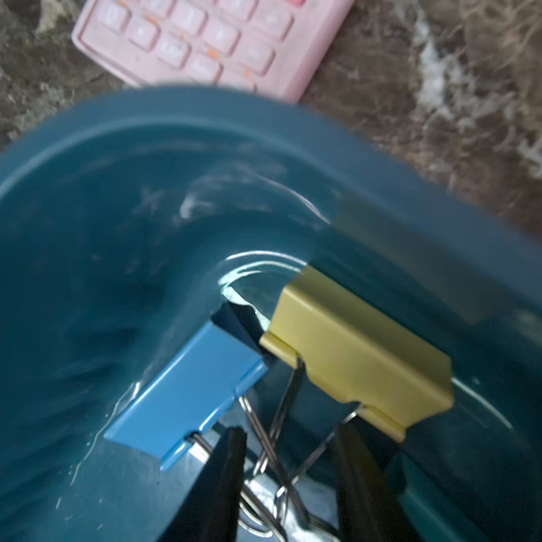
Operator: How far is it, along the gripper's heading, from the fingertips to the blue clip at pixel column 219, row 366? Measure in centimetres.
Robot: About 1.0 cm.
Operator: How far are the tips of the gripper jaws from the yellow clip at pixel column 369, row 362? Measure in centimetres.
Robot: About 3.7 cm.
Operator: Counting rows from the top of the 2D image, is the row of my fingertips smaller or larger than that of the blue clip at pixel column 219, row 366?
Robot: Larger.
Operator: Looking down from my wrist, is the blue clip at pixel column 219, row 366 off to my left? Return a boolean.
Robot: True
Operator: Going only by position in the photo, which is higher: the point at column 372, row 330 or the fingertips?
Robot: The point at column 372, row 330.
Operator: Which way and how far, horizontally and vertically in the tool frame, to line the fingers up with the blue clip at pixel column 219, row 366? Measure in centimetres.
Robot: Left: 2.1 cm / up: 2.1 cm.
